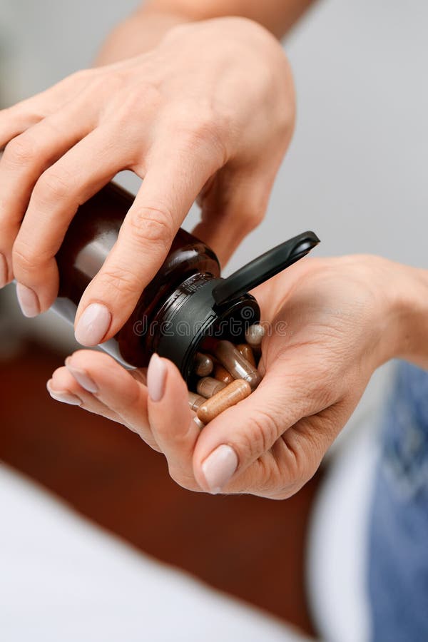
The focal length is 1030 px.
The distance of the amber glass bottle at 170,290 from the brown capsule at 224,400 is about 2.1 in.
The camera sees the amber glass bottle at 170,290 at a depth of 16.0 in.
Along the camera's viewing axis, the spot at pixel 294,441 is 15.3 in out.
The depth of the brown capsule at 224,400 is 14.9 in.
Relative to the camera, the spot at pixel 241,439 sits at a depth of 14.0 in.
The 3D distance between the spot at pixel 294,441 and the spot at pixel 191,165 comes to 4.6 in.
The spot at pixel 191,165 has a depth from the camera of 16.1 in.
